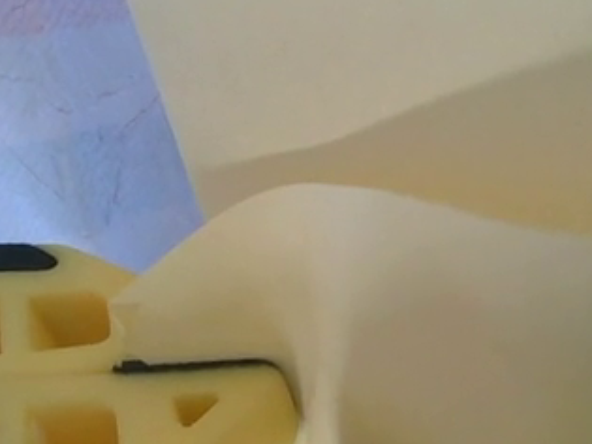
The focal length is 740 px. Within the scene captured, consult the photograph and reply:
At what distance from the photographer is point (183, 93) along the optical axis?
0.103 meters

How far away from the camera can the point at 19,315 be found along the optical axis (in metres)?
0.098

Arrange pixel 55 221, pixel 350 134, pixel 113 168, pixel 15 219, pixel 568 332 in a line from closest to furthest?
pixel 568 332
pixel 350 134
pixel 113 168
pixel 55 221
pixel 15 219

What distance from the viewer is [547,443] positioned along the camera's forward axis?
64 mm

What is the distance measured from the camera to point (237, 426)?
90 millimetres

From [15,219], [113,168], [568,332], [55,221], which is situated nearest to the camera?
[568,332]

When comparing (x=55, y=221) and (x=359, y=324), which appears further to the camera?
(x=55, y=221)

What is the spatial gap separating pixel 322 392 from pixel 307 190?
0.088 feet

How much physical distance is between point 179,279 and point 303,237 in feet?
0.065

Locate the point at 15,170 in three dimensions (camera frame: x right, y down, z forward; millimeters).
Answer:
(-75, -14, 204)

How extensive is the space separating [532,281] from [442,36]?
0.075 ft

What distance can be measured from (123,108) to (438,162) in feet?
0.250

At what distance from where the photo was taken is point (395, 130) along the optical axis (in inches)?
2.90

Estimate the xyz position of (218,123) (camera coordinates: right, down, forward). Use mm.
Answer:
(-10, -13, 99)

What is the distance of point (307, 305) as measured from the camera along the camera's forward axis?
0.293 ft

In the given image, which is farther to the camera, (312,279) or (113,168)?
(113,168)

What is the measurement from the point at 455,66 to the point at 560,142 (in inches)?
0.48

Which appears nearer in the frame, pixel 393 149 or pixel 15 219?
pixel 393 149

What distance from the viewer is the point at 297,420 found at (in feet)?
0.329

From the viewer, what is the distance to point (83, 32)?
13.6cm

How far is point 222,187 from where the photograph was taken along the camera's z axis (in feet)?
0.333

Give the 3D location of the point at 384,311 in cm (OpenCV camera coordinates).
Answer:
(0.9, 1.0, 7.8)

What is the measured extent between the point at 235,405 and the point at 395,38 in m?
0.049
